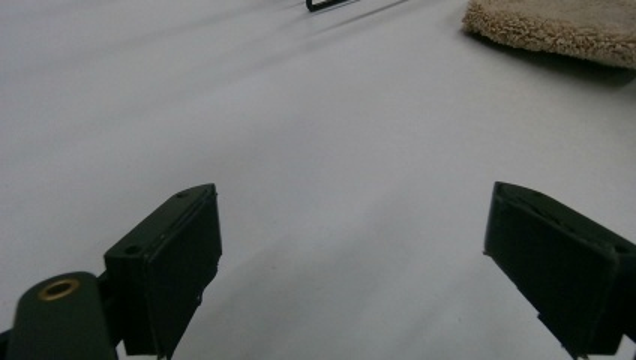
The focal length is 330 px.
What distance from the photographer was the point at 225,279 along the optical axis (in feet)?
0.405

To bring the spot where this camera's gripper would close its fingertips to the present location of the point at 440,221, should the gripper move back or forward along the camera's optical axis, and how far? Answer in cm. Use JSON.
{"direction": "forward", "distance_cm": 3.2}

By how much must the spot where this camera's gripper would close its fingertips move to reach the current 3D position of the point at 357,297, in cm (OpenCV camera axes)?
(0.5, 3.7, 0.9)

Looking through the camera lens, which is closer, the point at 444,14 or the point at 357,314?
the point at 357,314

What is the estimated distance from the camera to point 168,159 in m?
0.154

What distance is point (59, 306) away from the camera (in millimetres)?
56

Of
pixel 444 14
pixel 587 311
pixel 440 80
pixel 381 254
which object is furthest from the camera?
pixel 444 14

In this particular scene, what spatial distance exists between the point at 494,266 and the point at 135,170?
0.163m

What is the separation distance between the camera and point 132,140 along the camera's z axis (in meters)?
0.159

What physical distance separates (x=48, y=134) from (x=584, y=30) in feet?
1.052

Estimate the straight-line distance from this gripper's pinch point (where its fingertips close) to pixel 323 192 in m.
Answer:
0.037

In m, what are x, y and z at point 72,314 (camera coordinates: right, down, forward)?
(-0.041, 0.023, 0.054)

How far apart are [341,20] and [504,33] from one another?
0.377 feet

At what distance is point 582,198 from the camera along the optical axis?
158 mm

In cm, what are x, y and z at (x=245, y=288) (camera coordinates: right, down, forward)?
(-2.7, 4.1, 12.2)

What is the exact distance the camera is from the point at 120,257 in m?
0.061

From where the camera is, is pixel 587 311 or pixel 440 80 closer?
pixel 587 311

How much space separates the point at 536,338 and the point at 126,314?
0.134 metres

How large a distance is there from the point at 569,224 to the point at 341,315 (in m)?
0.079

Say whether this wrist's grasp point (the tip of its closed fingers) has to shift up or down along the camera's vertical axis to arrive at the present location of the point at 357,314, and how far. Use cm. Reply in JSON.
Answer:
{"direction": "down", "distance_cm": 4.2}

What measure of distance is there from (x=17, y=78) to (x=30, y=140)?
52 millimetres

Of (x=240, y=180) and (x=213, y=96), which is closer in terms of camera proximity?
(x=240, y=180)

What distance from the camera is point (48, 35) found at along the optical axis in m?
0.203

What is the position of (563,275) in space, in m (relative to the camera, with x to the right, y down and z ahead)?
(0.050, 0.019, 0.066)

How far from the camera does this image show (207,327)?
11.3 cm

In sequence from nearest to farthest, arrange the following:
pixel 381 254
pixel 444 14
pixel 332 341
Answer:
pixel 332 341
pixel 381 254
pixel 444 14

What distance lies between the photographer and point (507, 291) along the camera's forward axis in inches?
5.04
